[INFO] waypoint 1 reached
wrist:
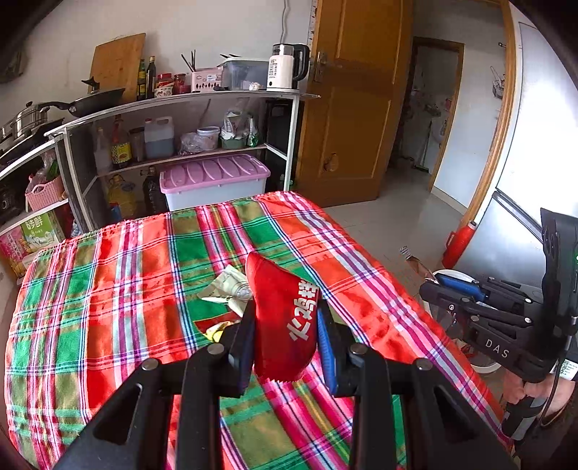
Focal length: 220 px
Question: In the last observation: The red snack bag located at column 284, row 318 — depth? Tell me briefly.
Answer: 0.106 meters or so.

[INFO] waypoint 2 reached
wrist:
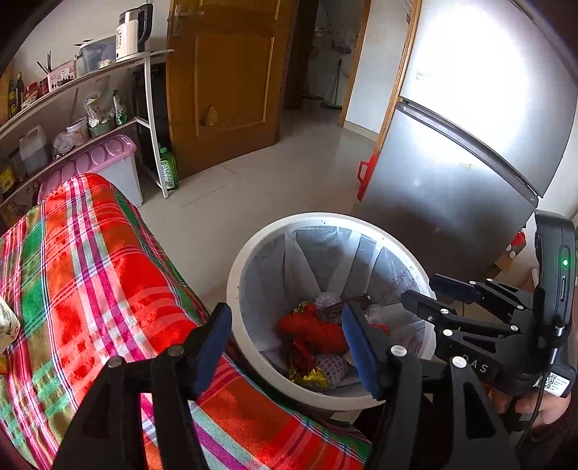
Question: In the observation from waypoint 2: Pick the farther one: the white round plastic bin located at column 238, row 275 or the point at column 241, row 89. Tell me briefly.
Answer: The point at column 241, row 89, by depth.

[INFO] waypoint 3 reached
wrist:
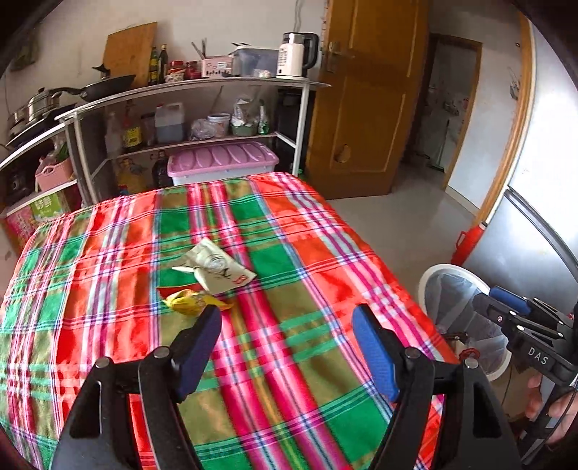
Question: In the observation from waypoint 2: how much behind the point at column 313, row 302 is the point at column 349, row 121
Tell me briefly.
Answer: 1.745 meters.

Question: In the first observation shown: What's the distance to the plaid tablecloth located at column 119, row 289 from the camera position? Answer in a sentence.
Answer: It's about 0.215 meters away.

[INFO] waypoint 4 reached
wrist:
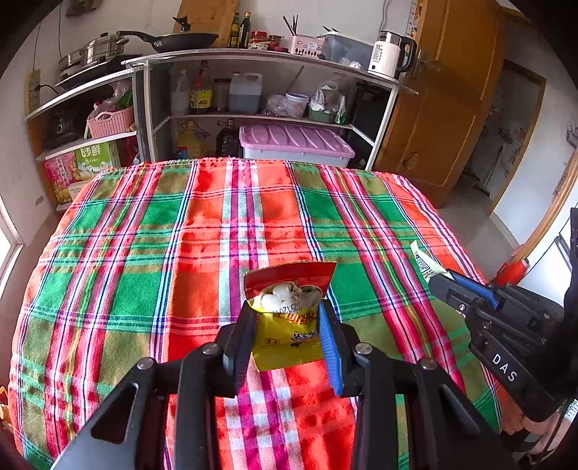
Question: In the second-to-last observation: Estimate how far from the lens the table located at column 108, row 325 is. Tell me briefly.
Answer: 0.157 meters or so.

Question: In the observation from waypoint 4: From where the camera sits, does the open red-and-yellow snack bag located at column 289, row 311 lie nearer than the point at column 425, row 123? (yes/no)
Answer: Yes

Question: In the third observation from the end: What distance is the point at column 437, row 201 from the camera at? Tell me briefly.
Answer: Roughly 0.495 meters.

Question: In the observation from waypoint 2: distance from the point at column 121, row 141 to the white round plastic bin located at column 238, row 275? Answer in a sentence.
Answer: It comes to 1.067 meters.

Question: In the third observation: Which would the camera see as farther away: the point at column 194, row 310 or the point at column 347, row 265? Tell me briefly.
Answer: Farther: the point at column 347, row 265

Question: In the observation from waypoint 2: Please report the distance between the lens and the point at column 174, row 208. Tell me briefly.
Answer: Approximately 0.959 meters.

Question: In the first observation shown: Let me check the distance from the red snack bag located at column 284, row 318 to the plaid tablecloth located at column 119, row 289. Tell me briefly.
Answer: Approximately 0.231 meters.

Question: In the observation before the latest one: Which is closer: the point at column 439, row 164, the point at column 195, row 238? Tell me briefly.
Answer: The point at column 195, row 238.

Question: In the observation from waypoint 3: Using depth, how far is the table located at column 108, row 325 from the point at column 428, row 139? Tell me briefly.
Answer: Best guess: 3.685 meters.

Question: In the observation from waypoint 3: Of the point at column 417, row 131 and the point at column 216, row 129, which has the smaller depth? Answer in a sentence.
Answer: The point at column 216, row 129 is closest.

